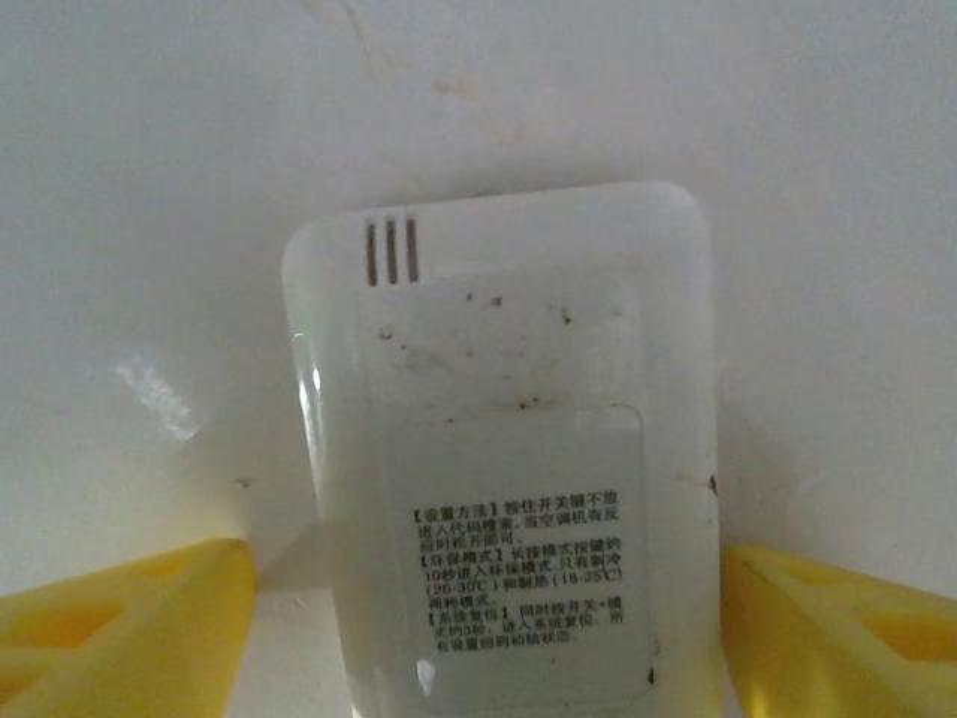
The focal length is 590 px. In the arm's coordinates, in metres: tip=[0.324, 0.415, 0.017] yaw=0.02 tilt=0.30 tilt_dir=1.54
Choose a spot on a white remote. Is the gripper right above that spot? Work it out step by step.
White remote: at (509, 449)
Where the gripper would land: (484, 569)
Error right in the picture ≈ 0.003 m
Error up in the picture ≈ 0.026 m
Picture right, in the arm's axes = (cos(yaw), sin(yaw)) = (cos(0.02), sin(0.02)) = (1.000, 0.020)
Picture up, in the arm's axes = (-sin(yaw), cos(yaw)) = (-0.020, 1.000)
Move = error right × picture right + error up × picture up = 0.003 × (1.000, 0.020) + 0.026 × (-0.020, 1.000) = (0.002, 0.026) m
Goal = tip + move = (0.324, 0.415) + (0.002, 0.026) = (0.326, 0.441) m
Length of the move = √(0.002² + 0.026²) = 0.026 m
Lined up (within 0.02 m)? 0.026 ≥ 0.02, so no
